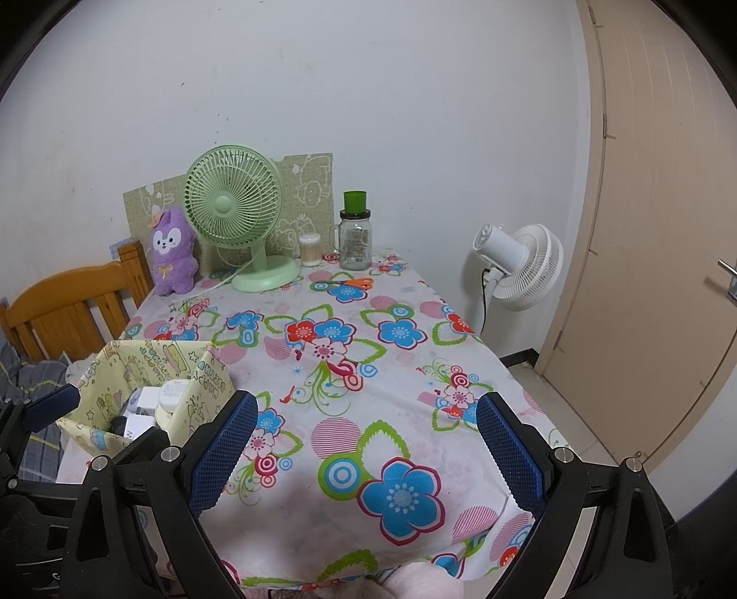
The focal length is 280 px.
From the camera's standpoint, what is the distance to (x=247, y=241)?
53.0cm

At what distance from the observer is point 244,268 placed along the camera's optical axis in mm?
648

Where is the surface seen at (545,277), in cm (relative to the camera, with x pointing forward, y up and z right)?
(66.1, 10.4, 48.8)

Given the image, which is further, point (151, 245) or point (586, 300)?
point (586, 300)

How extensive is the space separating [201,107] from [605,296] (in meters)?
1.522

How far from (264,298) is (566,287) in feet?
4.107

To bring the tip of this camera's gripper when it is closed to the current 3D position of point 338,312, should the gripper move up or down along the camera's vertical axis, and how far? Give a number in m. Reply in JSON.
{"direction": "up", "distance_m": 0.043}

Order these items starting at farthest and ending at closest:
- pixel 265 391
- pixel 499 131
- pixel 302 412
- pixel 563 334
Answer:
1. pixel 563 334
2. pixel 499 131
3. pixel 265 391
4. pixel 302 412

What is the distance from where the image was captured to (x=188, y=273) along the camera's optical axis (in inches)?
23.41

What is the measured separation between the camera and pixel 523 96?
62.4cm

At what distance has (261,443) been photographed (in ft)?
0.946

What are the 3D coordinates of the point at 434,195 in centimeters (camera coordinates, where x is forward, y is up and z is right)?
(77.1, 35.6, 20.2)

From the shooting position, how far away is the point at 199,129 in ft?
1.644

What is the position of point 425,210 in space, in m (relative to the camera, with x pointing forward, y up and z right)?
(0.792, 0.311, 0.177)

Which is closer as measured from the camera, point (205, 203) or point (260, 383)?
point (260, 383)

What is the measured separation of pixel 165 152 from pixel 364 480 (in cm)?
81.3

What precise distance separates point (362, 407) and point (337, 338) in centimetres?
14.7

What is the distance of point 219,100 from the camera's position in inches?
18.65

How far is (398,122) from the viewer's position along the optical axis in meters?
0.627

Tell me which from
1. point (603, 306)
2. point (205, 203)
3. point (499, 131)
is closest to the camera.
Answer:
point (205, 203)

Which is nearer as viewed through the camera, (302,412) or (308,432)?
(308,432)

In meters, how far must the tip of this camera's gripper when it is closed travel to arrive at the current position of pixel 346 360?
0.286

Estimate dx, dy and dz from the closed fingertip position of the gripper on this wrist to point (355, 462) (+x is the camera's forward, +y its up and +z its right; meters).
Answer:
(0.144, -0.120, -0.013)

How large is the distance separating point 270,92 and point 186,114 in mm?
221

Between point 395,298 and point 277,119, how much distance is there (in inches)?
20.82

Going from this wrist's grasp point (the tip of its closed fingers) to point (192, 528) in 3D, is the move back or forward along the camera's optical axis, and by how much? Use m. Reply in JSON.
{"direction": "back", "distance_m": 0.088}

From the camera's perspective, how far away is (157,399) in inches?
11.21
